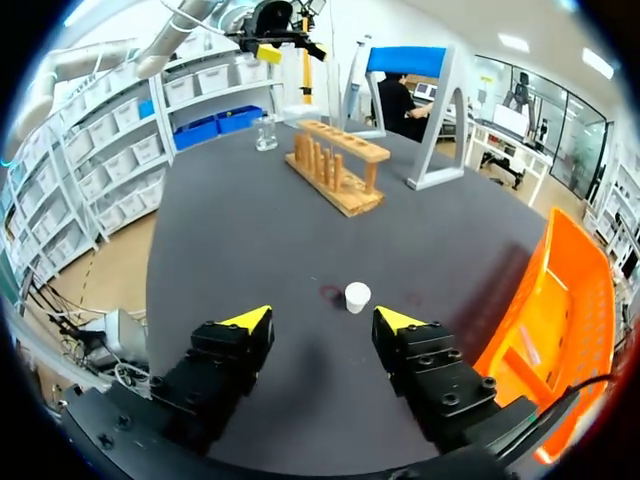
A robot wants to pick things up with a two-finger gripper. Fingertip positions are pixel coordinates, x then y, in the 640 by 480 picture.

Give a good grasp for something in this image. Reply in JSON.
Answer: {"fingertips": [[333, 304], [378, 304]]}

